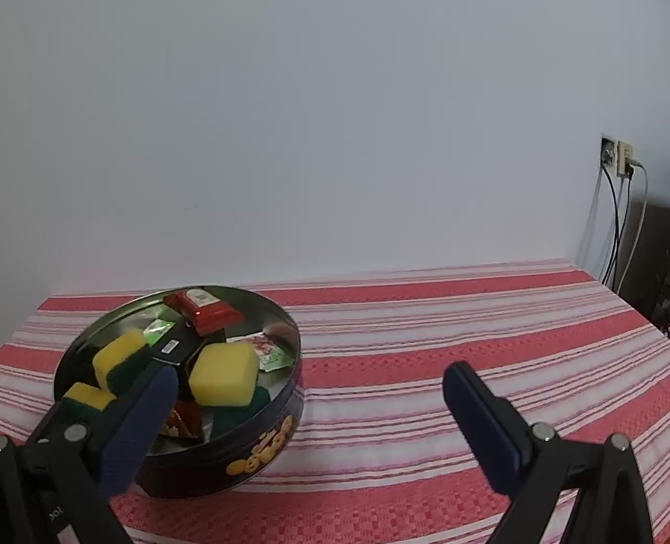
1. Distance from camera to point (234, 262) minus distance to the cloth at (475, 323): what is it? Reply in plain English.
Depth-wise, point (234, 262) exceeds the cloth at (475, 323) by 10.6 centimeters.
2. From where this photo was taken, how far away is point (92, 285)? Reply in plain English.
Seen from the camera, point (92, 285) lies at a depth of 49.1 centimeters.
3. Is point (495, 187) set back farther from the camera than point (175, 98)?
Yes
